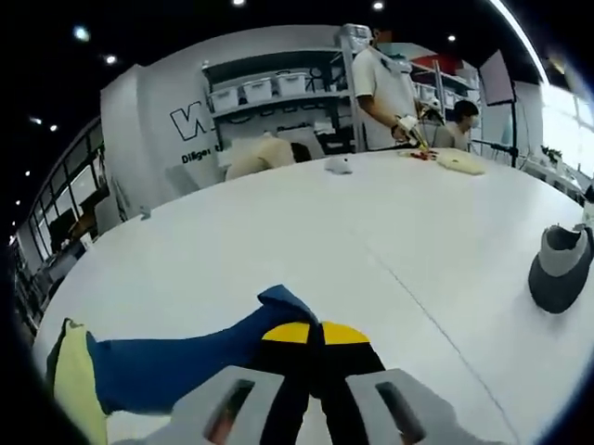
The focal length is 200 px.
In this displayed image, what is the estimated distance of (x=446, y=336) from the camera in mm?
128

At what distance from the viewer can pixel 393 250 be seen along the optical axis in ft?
0.819

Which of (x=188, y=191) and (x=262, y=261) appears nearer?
(x=262, y=261)

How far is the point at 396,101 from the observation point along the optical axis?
32.79 inches

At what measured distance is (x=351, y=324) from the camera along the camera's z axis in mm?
168

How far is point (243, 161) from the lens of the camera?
1.152 m

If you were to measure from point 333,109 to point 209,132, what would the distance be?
1656 millimetres

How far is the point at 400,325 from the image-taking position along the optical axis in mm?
154

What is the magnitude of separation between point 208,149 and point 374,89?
6.861ft

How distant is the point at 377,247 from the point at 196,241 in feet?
1.142

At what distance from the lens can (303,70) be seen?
76.22 inches

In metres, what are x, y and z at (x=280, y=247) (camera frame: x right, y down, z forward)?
(-0.043, 0.024, 0.298)

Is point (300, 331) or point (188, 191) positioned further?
point (188, 191)

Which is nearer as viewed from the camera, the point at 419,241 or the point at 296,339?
the point at 296,339

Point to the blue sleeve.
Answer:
[176, 366]

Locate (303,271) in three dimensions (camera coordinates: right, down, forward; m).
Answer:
(-0.007, 0.049, 0.245)

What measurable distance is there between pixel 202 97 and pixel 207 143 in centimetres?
63.9

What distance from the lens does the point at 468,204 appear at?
0.322 metres
